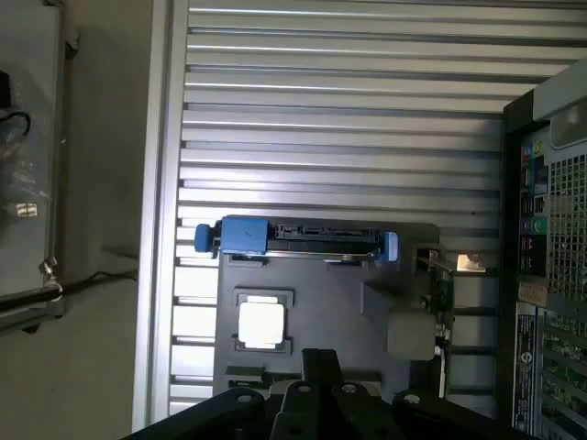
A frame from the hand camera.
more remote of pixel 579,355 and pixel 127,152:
pixel 127,152
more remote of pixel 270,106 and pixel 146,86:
pixel 146,86
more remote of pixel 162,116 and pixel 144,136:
pixel 144,136
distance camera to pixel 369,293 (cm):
31.8
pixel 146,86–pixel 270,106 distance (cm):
106.8
